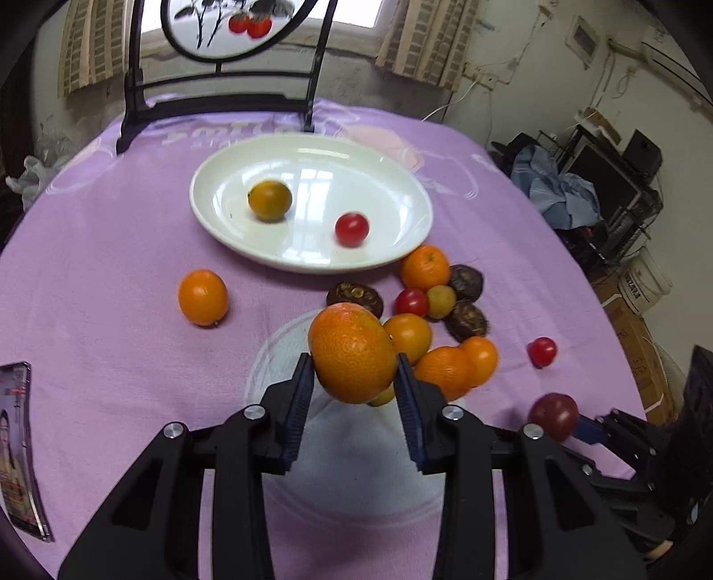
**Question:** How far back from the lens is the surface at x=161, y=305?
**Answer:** The surface at x=161, y=305 sits about 0.18 m away.

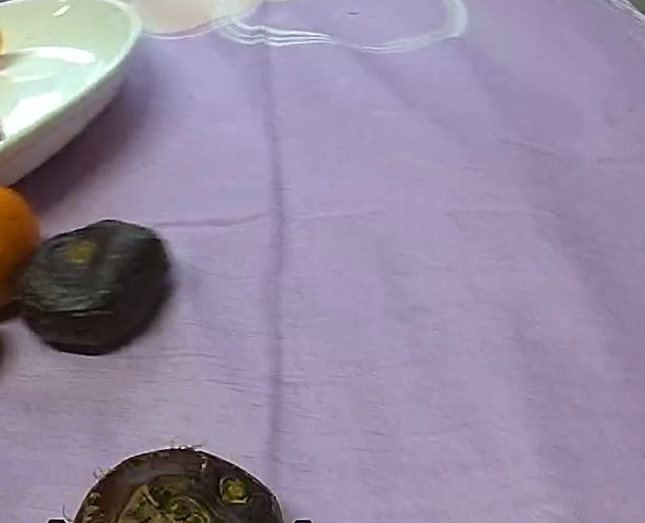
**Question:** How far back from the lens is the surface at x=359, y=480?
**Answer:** The surface at x=359, y=480 sits about 0.14 m away.

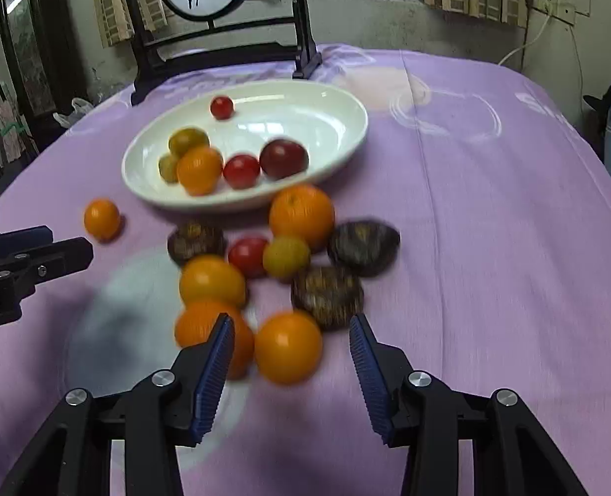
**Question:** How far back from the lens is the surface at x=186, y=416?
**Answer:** The surface at x=186, y=416 sits about 0.06 m away.

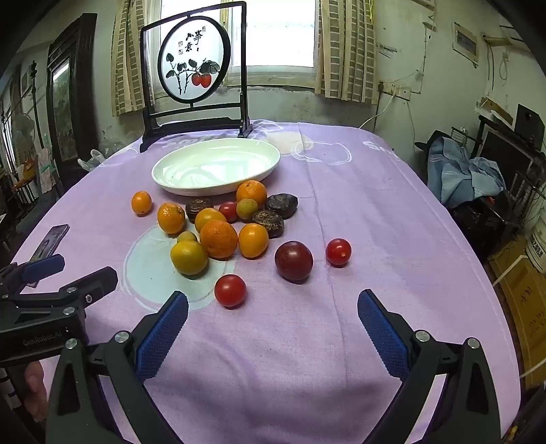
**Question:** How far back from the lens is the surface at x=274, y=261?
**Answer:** The surface at x=274, y=261 sits about 0.23 m away.

